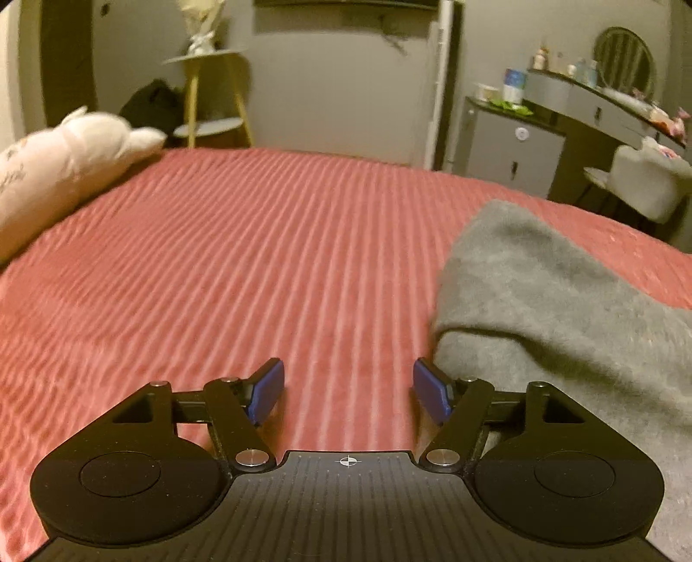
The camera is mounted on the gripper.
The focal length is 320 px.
nearer the camera? the bedspread located at (260,260) or the spot at (324,32) the bedspread located at (260,260)
nearer the camera? the spot at (430,75) or the spot at (263,103) the spot at (430,75)
nearer the camera? the spot at (147,266) or the spot at (170,364) the spot at (170,364)
nearer the camera? the spot at (138,221) or the spot at (470,59) the spot at (138,221)
distance from the bedspread located at (260,260) to the spot at (324,32)? Give it in cm. Roughly is fine. ~164 cm
how far away is the spot at (170,364) from the spot at (147,266)
Give it in cm. Roughly is fine. ~12 cm
Between the spot at (470,59) and the spot at (263,103), what's the distance? Give it in cm. Roughly is fine. ~112 cm
